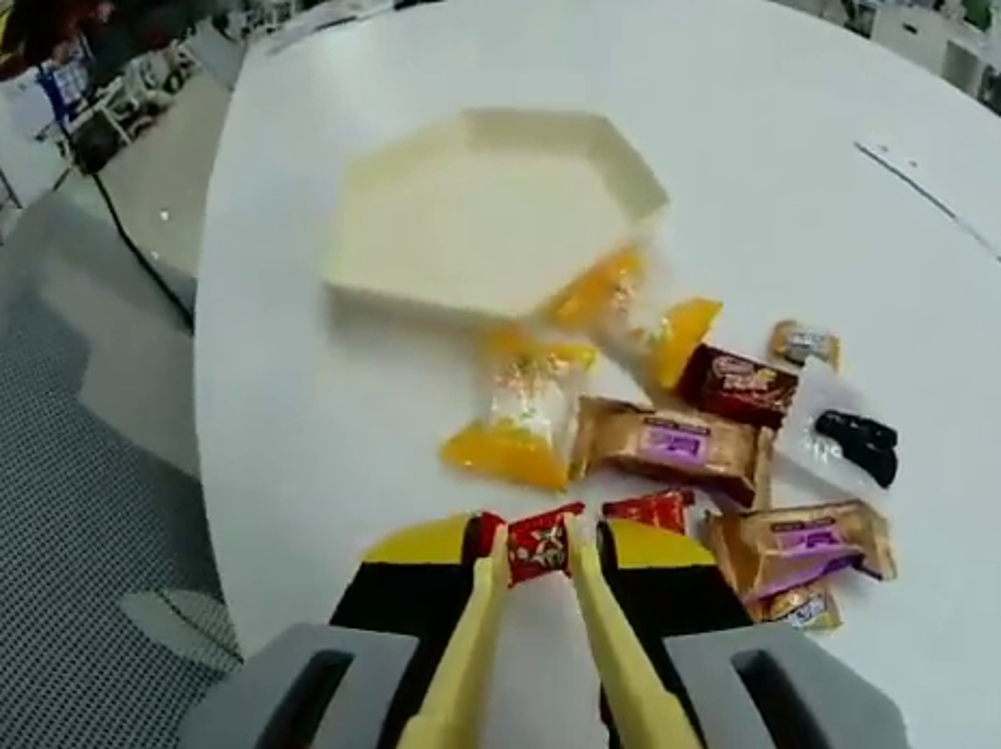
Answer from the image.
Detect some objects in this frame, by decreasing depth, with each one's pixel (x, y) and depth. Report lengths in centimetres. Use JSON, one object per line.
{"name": "cream hexagonal tray", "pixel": [487, 212], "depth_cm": 29.2}
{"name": "yellow snack packet", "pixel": [618, 302], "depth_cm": 21.5}
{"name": "brown snack packet", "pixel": [717, 382], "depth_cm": 19.0}
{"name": "yellow snack packet", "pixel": [526, 431], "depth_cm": 17.8}
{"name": "brown snack packet", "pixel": [732, 459], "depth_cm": 16.3}
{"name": "brown snack packet", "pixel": [760, 554], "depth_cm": 13.7}
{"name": "brown snack packet", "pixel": [806, 608], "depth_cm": 12.5}

